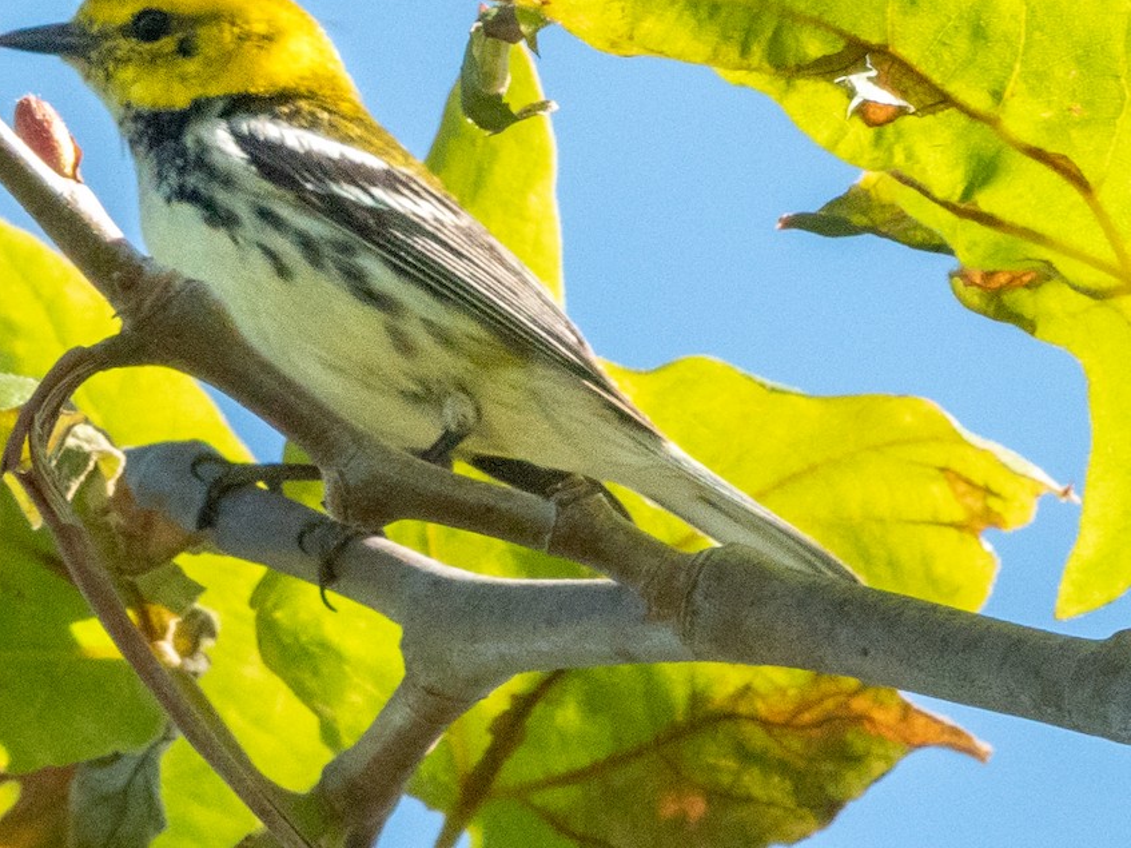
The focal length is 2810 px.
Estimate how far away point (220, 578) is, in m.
0.234
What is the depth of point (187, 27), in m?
0.350
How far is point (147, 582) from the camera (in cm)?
21.7
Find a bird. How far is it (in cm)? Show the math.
Position in the image: (357, 246)
Opposite edges: (82, 2), (851, 573)
Apparent span = √((851 - 82)² + (573 - 2)²) = 958 px
Real span ≈ 10.7 cm
Depth = focal length × real span / apparent span = 2810 × 10.7 / 958 = 31.4 cm
